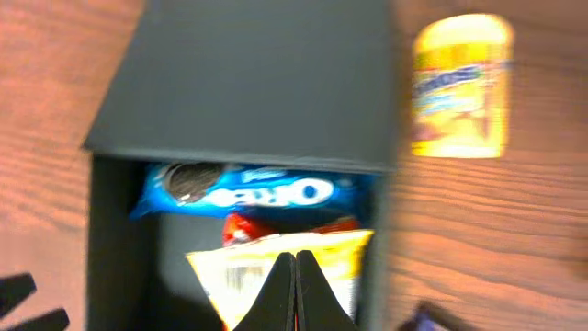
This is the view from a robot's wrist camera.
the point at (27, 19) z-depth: 28.9 cm
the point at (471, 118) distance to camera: 19.1 cm
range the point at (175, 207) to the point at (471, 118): 21.7 cm
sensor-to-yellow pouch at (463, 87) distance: 19.0 cm
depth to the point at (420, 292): 24.8 cm
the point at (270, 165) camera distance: 18.9 cm
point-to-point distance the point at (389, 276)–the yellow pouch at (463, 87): 15.9 cm
